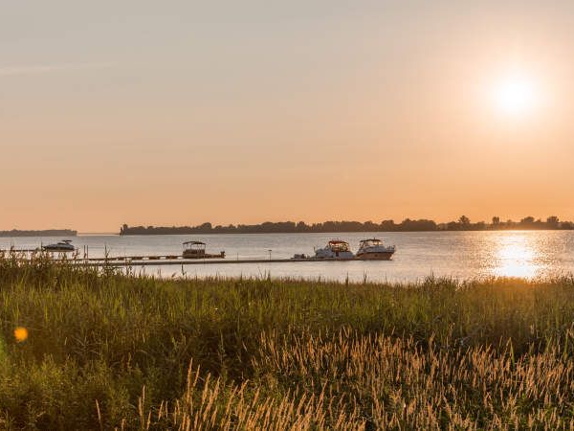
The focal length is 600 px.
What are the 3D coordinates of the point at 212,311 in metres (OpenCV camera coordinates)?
(-1.58, 2.05, 12.64)

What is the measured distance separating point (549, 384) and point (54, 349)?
8659 millimetres

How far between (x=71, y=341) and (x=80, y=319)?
0.60 metres

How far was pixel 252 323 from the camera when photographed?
12.7 metres

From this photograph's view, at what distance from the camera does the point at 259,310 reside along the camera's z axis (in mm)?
13119

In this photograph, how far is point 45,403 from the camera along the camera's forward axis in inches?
297

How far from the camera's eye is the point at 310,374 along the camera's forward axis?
10.3 meters

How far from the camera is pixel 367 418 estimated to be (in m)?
8.49

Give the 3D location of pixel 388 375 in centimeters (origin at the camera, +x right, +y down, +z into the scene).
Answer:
(169, 267, 1005)

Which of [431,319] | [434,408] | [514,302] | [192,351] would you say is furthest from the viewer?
[514,302]

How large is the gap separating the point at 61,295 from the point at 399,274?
6501 centimetres

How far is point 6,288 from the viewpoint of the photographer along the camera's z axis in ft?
53.6

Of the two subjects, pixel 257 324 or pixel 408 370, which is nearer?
pixel 408 370

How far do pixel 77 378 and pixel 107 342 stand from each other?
6.20ft

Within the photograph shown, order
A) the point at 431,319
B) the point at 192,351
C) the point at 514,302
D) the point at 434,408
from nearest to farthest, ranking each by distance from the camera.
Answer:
the point at 434,408
the point at 192,351
the point at 431,319
the point at 514,302

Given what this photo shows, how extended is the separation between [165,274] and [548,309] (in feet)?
146

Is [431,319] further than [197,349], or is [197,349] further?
[431,319]

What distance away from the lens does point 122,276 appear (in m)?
18.9

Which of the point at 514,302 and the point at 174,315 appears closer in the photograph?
the point at 174,315

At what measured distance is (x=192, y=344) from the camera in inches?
442

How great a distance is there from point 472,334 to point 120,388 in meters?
7.63

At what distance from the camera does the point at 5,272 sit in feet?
59.7

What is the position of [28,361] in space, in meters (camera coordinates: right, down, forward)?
(-4.54, 2.56, 10.23)
